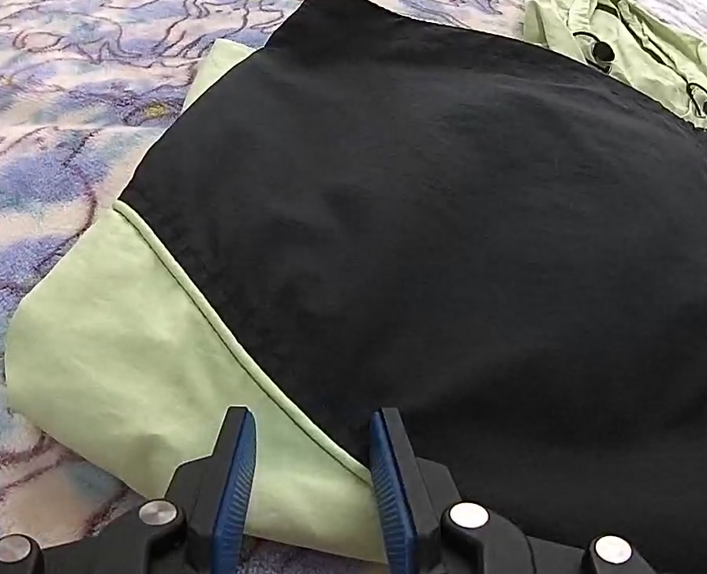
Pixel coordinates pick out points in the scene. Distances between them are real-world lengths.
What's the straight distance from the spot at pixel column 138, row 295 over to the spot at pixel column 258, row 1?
~29.9 cm
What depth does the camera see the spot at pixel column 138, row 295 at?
~12.0 cm
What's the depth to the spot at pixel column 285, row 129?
~18.6 cm
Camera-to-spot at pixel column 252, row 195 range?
~15.6 cm
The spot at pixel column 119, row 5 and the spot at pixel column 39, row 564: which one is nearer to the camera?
The spot at pixel column 39, row 564
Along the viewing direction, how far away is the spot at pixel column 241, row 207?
~15.1 cm
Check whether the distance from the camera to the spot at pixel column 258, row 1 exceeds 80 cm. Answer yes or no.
No
